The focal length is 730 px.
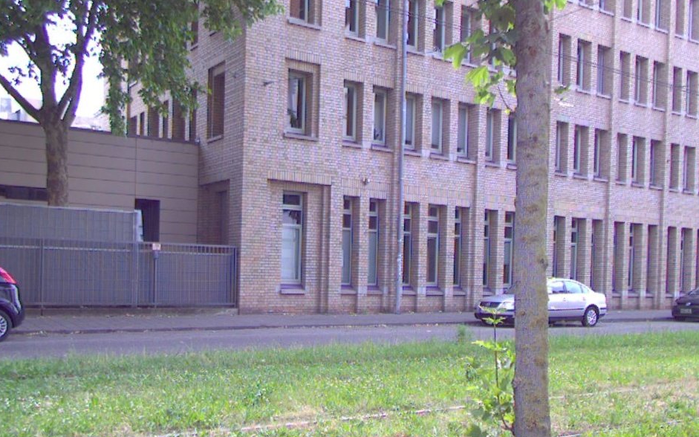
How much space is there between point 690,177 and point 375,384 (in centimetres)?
3076

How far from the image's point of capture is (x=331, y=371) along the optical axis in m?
9.36

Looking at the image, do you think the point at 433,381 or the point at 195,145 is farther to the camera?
the point at 195,145

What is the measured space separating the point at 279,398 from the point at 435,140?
782 inches

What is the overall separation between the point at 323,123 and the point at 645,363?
45.5ft

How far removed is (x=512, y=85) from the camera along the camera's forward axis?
11.4ft

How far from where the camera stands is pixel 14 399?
259 inches

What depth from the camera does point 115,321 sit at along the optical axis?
1634 centimetres

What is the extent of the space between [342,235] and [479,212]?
5.82 meters

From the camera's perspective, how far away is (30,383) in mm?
7850

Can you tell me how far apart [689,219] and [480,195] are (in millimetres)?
13340

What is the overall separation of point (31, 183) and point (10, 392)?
14844 millimetres

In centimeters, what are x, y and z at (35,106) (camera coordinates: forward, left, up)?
(1884, 822, 281)

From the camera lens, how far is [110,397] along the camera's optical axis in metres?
6.81

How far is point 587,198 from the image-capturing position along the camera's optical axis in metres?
30.6

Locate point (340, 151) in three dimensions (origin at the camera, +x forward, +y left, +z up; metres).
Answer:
(23.48, 0.33, 2.01)

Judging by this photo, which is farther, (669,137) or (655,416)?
(669,137)

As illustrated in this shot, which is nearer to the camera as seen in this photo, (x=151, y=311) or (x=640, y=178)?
(x=151, y=311)

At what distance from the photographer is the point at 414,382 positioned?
343 inches

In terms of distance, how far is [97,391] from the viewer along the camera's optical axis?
7.22 m

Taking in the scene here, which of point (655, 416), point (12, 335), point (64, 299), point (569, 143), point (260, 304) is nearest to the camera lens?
point (655, 416)

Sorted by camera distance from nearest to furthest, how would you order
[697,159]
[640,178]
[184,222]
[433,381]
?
[433,381], [184,222], [640,178], [697,159]

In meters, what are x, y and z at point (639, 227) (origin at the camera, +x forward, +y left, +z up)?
(32.62, -12.40, -0.41)
